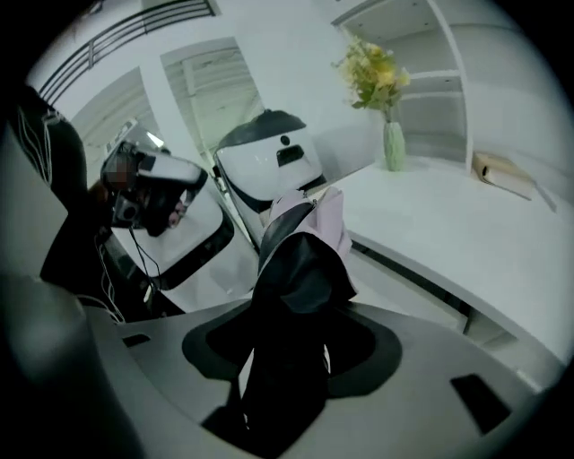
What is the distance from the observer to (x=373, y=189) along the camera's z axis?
27.7cm

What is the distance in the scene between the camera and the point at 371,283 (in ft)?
0.844

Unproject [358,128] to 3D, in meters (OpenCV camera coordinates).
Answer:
(0.392, -0.564, 0.600)

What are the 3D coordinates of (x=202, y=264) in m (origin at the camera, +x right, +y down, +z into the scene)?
(-0.388, 0.156, 0.545)

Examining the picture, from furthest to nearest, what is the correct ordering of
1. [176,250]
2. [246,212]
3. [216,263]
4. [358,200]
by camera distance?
[246,212] > [216,263] > [176,250] > [358,200]

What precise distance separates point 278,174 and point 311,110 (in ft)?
1.971

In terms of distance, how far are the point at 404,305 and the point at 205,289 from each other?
2.461 ft

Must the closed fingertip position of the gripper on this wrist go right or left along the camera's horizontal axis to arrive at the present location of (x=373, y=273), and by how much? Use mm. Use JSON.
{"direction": "right", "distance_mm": 194}

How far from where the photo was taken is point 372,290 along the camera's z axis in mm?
252

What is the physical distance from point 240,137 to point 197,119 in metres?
3.615

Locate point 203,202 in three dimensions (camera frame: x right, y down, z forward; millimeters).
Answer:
(-385, -126, 551)

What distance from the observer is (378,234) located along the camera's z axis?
172mm

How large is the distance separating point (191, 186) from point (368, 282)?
0.356 metres

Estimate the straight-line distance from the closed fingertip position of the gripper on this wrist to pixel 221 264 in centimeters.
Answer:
60.0

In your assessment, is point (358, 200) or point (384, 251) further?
point (358, 200)

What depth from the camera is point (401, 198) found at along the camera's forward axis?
218mm

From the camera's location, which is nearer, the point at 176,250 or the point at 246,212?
the point at 176,250

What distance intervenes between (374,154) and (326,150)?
1.279 feet

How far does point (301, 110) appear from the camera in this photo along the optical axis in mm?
837

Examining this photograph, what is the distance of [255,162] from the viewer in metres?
0.636

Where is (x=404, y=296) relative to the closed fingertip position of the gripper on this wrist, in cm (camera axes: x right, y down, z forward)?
(23.3, 7.6, 9.1)

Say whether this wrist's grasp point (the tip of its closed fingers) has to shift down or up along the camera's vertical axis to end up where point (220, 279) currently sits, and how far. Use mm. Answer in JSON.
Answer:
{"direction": "down", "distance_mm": 193}

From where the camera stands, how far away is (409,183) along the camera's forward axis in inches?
9.86

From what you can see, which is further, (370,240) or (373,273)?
(373,273)

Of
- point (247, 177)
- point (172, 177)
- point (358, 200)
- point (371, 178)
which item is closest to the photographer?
point (172, 177)

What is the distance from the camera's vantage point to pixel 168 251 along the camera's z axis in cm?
45.0

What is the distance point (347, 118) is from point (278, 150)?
456 mm
